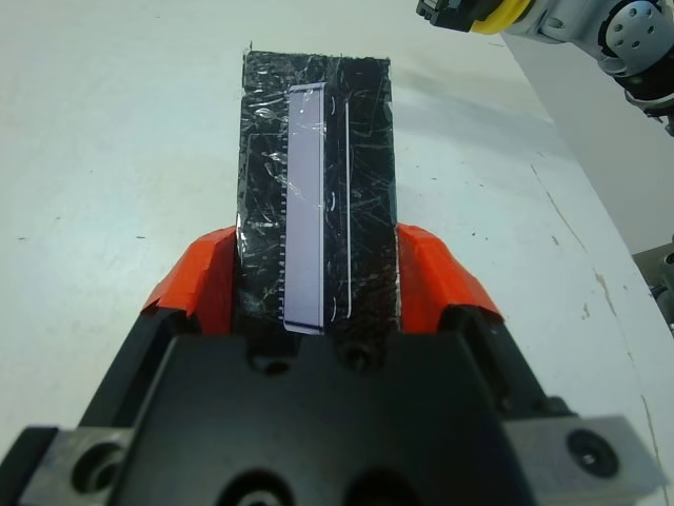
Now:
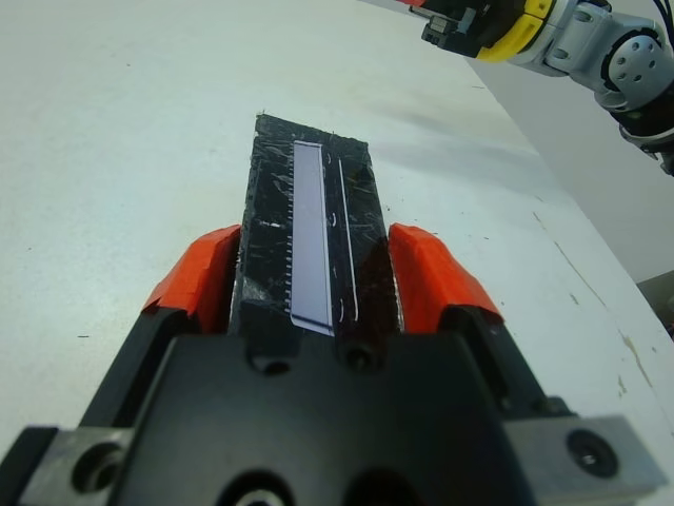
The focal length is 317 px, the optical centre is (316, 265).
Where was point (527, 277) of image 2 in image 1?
[513, 226]
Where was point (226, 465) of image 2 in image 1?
on the gripper
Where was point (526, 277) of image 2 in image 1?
[512, 226]
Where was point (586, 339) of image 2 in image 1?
[560, 278]
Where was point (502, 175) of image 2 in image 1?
[503, 129]
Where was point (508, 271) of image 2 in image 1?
[496, 221]
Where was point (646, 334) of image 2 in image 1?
[620, 274]
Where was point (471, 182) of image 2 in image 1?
[470, 138]
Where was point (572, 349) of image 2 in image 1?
[545, 286]
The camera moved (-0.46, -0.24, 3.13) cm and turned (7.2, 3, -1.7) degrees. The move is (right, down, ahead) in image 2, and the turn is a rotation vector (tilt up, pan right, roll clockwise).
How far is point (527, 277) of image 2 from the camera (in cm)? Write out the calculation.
Same point in image 1: (513, 226)
Lens distortion: small
With the camera's turn undone = (513, 226) rotated by (-7.2, -3, 1.7) degrees = (490, 272)
Disparity in x = 490 - 527 = -37 px
Pixels from centre = 490 - 316 = 174 px
Depth = (focal length × move right - pixels from centre × move ahead) / disparity = (317 × (-0.46) - 174 × 3.13) / (-37) = (-145.82 - 544.62) / (-37) = -690.44 / (-37) = 18.7 cm
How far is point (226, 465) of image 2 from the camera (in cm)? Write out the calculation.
Same point in image 1: it moves with the camera, so can't triangulate
Depth by eye ≈ 4.2 cm
